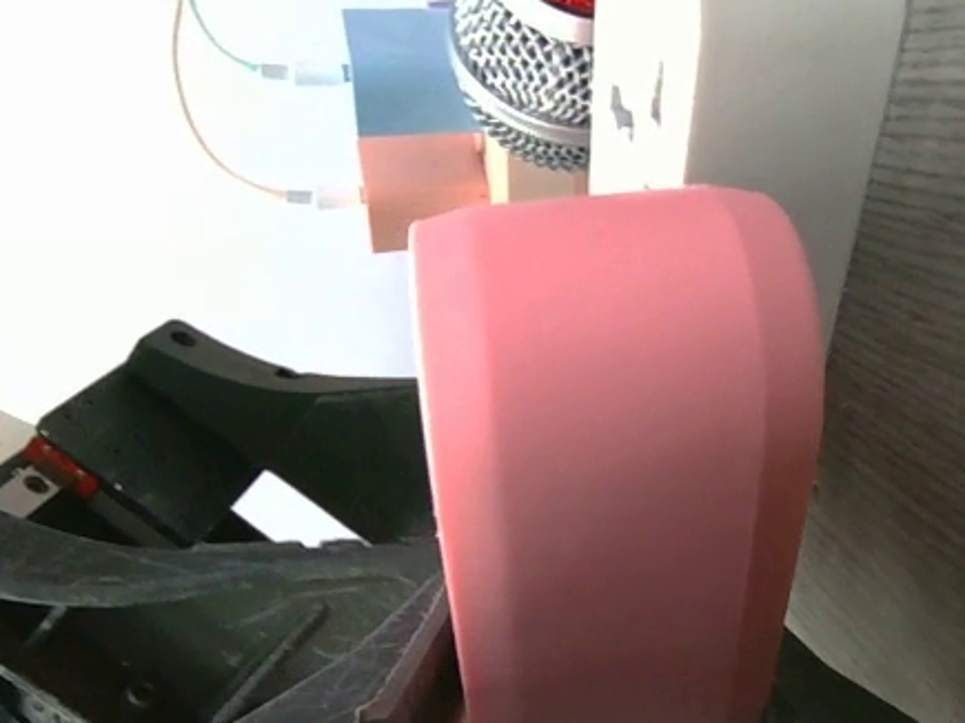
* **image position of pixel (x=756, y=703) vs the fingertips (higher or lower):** lower
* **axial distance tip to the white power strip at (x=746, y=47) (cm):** 4
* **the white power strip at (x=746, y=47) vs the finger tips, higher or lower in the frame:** higher
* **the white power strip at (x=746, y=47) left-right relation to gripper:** right
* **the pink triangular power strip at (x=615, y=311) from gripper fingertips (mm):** 84
